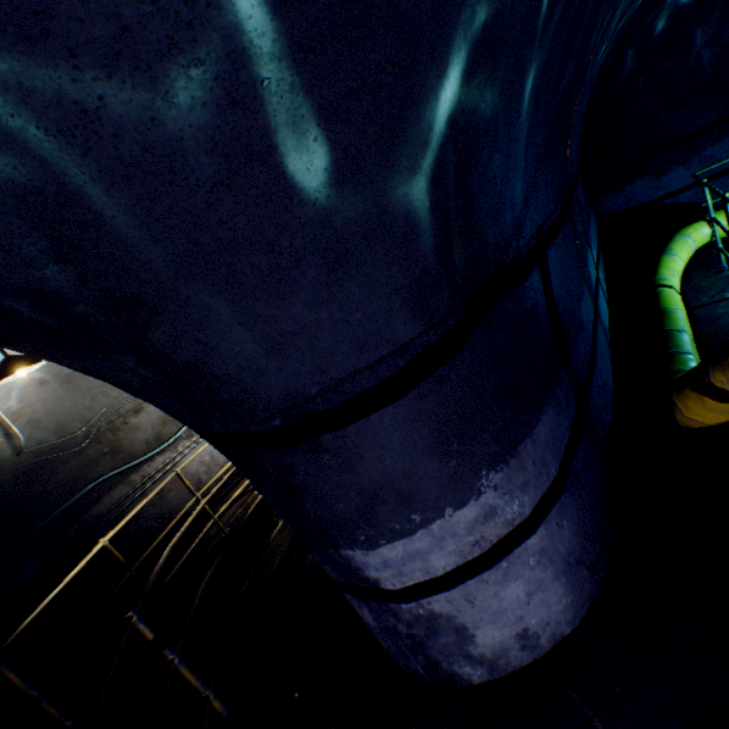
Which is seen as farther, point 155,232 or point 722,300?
point 722,300

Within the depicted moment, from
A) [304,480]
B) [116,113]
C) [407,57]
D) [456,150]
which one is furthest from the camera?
[304,480]

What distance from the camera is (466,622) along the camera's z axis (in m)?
2.27

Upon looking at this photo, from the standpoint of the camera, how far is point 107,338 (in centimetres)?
151

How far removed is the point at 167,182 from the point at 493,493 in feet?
6.58

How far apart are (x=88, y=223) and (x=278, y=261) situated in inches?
21.2

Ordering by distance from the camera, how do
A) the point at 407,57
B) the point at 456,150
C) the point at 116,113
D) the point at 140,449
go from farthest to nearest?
the point at 140,449, the point at 456,150, the point at 407,57, the point at 116,113

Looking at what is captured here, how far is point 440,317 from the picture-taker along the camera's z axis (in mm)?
1769

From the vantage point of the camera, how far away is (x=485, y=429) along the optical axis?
6.62ft

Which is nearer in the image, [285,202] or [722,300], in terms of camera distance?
[285,202]

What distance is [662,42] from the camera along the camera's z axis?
6041 mm

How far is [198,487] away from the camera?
24.5 feet

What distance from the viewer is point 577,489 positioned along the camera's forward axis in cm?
252

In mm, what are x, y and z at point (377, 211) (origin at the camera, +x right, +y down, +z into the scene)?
(48, -549, 1421)

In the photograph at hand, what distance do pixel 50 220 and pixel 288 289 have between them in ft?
2.25

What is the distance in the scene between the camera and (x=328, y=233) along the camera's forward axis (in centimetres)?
137

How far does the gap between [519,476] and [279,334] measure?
61.1 inches

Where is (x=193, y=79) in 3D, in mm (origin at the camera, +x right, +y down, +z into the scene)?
(-407, -676, 957)

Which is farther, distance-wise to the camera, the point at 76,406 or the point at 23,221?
the point at 76,406

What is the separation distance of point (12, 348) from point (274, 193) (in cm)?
139

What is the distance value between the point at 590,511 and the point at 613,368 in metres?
2.40

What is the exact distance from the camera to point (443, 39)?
1225 mm

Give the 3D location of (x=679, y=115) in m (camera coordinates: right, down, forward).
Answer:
(5.41, -4.26, 6.70)
